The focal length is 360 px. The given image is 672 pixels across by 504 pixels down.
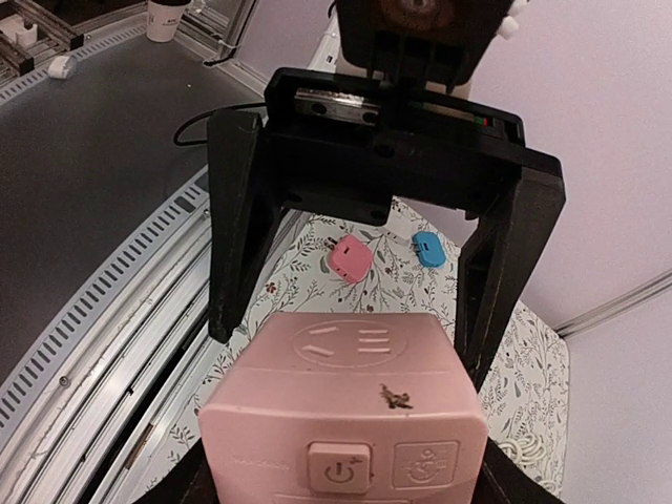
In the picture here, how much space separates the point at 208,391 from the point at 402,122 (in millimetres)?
342

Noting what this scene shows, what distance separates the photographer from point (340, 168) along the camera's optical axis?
14.6 cm

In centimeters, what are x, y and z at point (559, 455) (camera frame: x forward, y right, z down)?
(55.8, 45.7, 42.4)

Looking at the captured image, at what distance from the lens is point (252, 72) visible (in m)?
0.634

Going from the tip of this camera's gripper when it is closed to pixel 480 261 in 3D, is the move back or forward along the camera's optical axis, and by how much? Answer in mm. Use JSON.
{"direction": "forward", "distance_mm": 50}

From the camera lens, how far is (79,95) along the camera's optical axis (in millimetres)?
427

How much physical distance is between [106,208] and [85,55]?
1.151 ft

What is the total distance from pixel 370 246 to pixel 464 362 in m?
0.463

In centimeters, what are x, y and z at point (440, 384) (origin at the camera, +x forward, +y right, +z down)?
(7.0, 2.2, 2.8)

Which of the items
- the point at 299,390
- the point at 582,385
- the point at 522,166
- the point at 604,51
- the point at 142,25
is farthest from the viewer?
the point at 582,385

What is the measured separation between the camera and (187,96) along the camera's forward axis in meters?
0.534

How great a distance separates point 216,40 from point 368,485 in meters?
0.810

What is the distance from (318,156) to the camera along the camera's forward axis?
5.58 inches

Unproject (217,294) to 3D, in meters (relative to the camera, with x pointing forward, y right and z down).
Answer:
(0.110, -0.038, 0.014)

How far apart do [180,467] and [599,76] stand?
663mm

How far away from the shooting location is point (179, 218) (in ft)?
1.400

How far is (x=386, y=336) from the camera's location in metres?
0.095

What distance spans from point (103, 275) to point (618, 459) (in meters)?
0.884

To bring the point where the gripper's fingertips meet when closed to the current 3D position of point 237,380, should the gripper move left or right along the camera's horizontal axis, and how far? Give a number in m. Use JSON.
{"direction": "left", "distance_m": 0.023}

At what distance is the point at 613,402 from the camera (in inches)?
21.42

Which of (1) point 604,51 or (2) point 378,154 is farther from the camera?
(1) point 604,51

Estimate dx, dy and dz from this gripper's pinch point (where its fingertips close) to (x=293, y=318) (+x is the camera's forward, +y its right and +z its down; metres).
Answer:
(0.016, -0.015, -0.031)

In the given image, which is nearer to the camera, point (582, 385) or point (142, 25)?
point (142, 25)

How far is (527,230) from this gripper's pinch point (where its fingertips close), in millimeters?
85

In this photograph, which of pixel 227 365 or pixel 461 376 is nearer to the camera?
pixel 461 376

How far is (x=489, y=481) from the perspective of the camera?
2.37 inches

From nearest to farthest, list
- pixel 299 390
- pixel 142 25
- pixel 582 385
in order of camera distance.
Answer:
pixel 299 390
pixel 142 25
pixel 582 385
